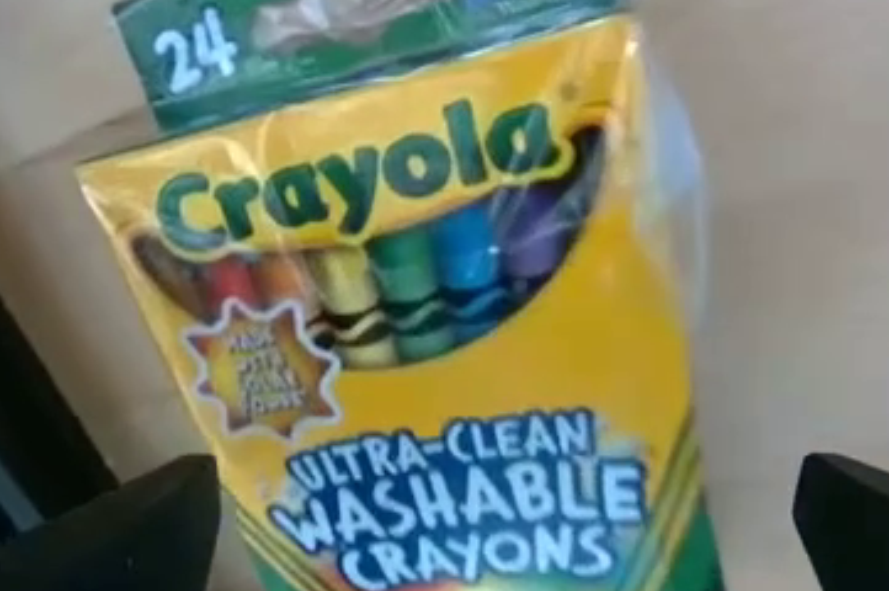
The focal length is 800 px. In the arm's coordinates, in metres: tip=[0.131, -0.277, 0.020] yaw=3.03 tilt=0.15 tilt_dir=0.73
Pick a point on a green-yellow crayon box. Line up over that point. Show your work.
Green-yellow crayon box: at (439, 373)
Spot straight below the gripper: (495, 470)
Gap right in the picture: about -0.008 m
Gap up in the picture: about 0.014 m
Picture right, in the arm's axes = (cos(yaw), sin(yaw)) = (cos(3.03), sin(3.03)) = (-0.994, 0.111)
Picture up, in the arm's axes = (-sin(yaw), cos(yaw)) = (-0.111, -0.994)
Move = gap right * picture right + gap up * picture up = -0.008 * (-0.994, 0.111) + 0.014 * (-0.111, -0.994) = (0.006, -0.015) m
Target = tip + move = (0.131, -0.277) + (0.006, -0.015) = (0.137, -0.292) m
Distance to move = sqrt(0.006^2 + (-0.015)^2) = 0.016 m
Lined up already (within 0.02 m)? 0.016 < 0.02, so yes
